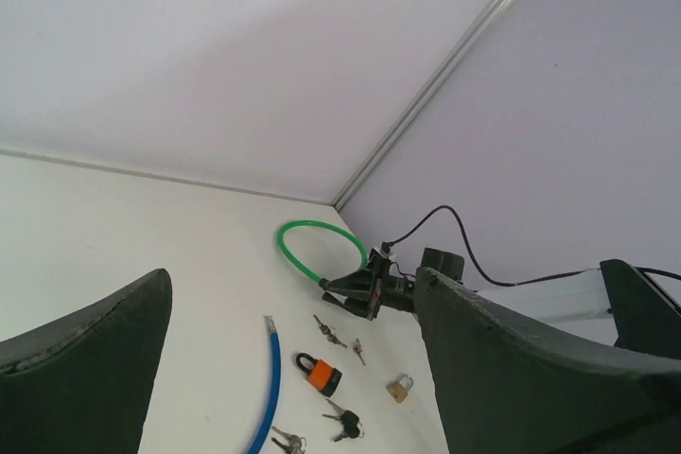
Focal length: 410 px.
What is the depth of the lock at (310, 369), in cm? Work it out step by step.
Physical size: about 7.2 cm
Edge pixels: (295, 359), (337, 386)
Size in pixels = sqrt((337 - 295)^2 + (386 - 359)^2) = 50 px
Depth = focal length * physical size / size in pixels = 410 * 7.2 / 50 = 59.0 cm
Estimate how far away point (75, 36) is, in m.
0.541
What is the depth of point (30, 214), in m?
0.538
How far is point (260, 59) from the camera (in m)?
0.700
